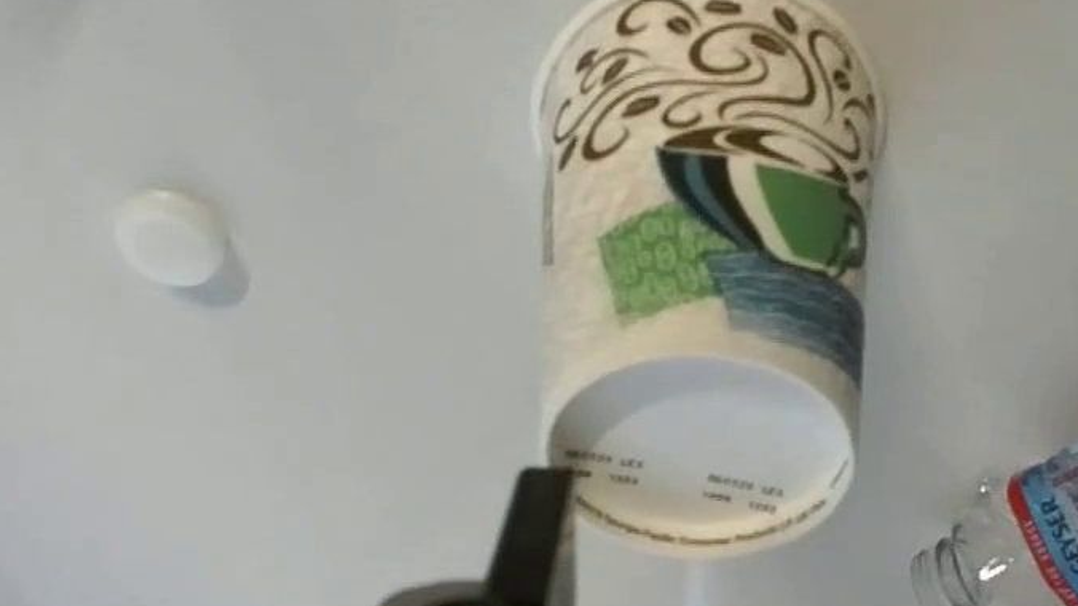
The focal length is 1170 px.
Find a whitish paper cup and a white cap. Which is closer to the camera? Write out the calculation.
Whitish paper cup: pixel (710, 118), depth ≈ 23.6 cm
White cap: pixel (171, 230), depth ≈ 32.3 cm
Comparison: 23.6 < 32.3
Closer: whitish paper cup
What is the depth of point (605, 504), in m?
0.237
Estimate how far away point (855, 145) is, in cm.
26.1
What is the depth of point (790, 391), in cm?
20.7
